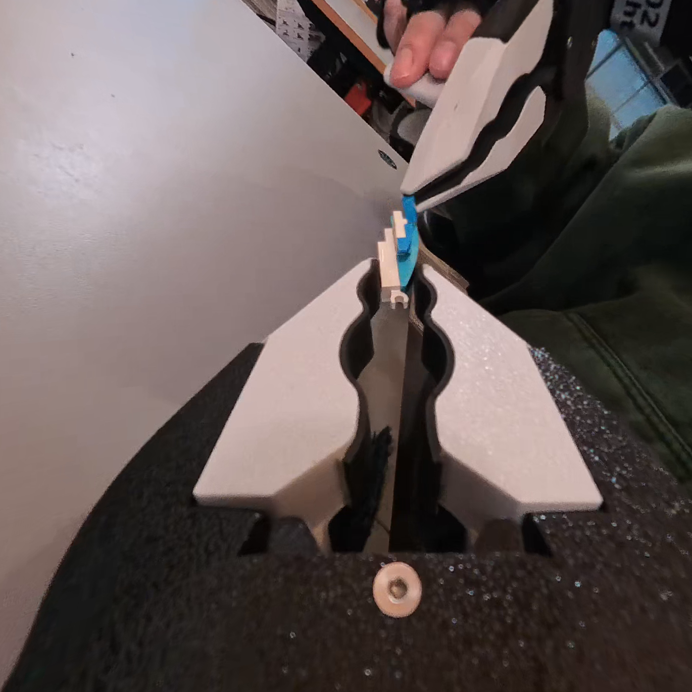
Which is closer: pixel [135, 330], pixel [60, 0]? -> pixel [135, 330]
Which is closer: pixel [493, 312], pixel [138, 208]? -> pixel [138, 208]
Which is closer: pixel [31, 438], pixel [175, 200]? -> pixel [31, 438]
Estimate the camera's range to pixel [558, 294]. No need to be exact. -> roughly 31 centimeters
